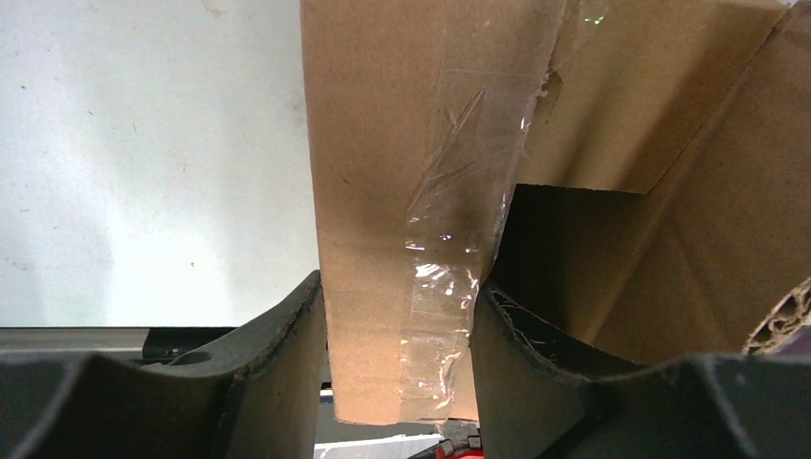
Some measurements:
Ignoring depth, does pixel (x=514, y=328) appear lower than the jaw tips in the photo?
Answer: Yes.
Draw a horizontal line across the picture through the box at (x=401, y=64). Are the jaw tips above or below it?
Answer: In the picture, the jaw tips are below the box at (x=401, y=64).
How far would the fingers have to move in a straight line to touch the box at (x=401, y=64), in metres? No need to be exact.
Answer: From the fingertips, the distance to the box at (x=401, y=64) comes to 0.08 metres.
